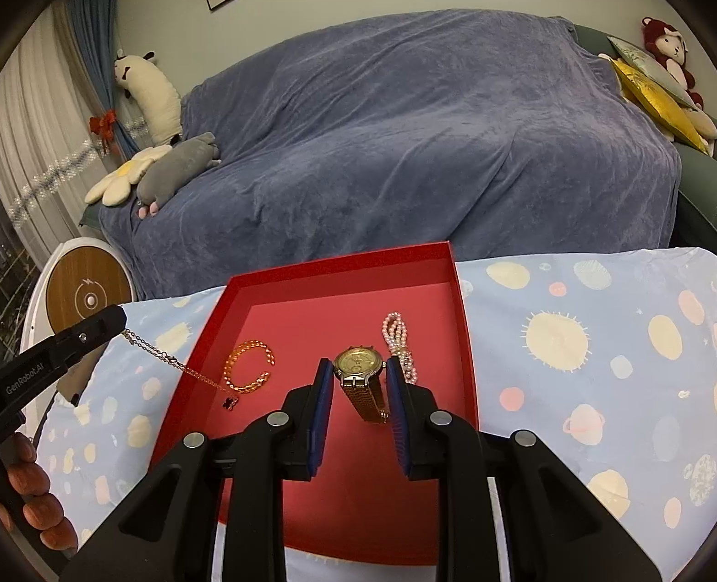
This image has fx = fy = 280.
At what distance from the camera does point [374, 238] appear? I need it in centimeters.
I'd estimate 72.0 centimeters.

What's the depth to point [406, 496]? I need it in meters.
0.149 meters or so.

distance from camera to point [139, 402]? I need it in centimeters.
25.8 centimeters, roughly.

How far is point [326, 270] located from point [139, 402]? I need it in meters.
About 0.298 meters apart.

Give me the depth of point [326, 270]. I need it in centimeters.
Approximately 28.1 centimeters.

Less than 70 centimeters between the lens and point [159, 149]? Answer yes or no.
no

